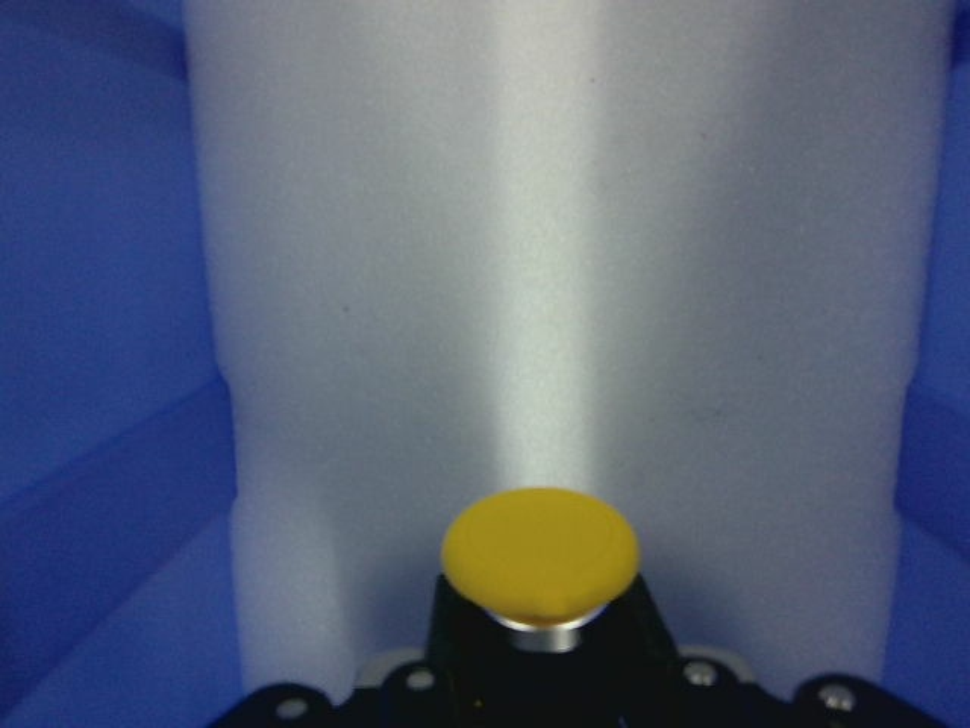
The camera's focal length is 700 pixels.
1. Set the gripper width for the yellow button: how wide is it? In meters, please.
0.041
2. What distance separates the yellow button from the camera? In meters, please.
0.145
